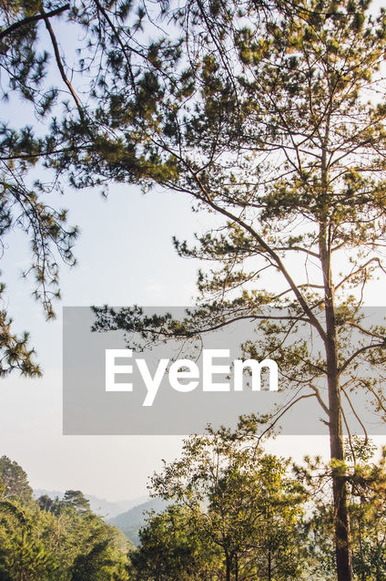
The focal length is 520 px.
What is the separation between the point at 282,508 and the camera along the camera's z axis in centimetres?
1043

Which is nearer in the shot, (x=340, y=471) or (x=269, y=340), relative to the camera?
(x=340, y=471)

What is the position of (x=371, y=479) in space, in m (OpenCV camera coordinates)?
(3.47, 3.70, 9.76)

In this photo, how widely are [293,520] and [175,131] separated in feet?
25.5

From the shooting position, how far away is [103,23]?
24.0 feet

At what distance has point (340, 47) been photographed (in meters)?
10.2

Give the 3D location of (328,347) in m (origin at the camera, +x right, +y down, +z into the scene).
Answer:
(3.12, 1.39, 12.13)

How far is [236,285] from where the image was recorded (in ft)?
41.3

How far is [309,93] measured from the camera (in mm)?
10889

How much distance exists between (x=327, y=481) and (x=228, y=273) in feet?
17.1

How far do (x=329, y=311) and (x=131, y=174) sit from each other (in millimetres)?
5734

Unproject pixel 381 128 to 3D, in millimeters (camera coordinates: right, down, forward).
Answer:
(3844, -3184, 11434)

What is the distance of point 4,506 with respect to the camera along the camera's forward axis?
50.8 m

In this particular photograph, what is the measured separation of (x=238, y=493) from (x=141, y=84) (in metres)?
8.97

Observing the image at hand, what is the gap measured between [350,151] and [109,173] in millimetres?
5504

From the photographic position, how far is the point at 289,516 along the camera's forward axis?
10403 millimetres

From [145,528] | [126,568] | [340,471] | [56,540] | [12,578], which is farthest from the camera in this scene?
[56,540]

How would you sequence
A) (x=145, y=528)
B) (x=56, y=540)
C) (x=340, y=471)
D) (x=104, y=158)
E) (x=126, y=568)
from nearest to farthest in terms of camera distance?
(x=104, y=158), (x=340, y=471), (x=145, y=528), (x=126, y=568), (x=56, y=540)

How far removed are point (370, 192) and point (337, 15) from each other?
4727 millimetres

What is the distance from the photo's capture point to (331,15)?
257 inches

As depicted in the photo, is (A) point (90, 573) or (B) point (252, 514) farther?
(A) point (90, 573)

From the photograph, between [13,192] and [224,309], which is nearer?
[13,192]

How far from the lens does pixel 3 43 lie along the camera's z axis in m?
8.15
